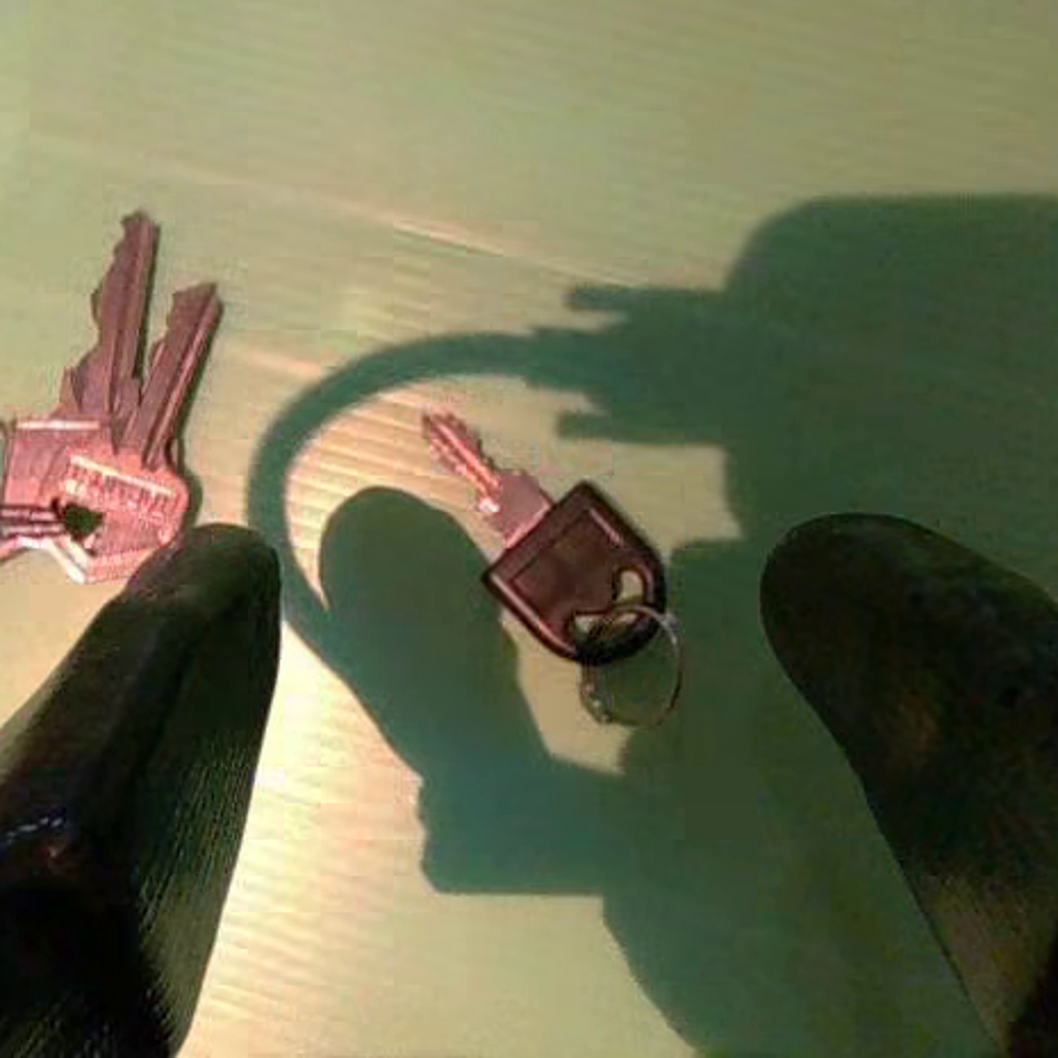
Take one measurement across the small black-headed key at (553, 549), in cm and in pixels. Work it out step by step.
Physical span ≈ 4.7 cm
Endpoints: (424, 414), (645, 644)
Span in pixels = √((645 − 424)² + (644 − 414)²) = 319 px
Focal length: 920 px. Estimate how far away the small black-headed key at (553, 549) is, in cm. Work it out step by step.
Distance = focal length × physical span / span in pixels = 920 × 4.7 / 319 = 13.6 cm
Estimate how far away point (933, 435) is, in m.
0.131
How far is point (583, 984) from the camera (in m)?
0.134
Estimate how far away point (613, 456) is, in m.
0.135
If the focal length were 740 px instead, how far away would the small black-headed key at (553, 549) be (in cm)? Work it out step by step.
Distance = focal length × physical span / span in pixels = 740 × 4.7 / 319 = 10.9 cm
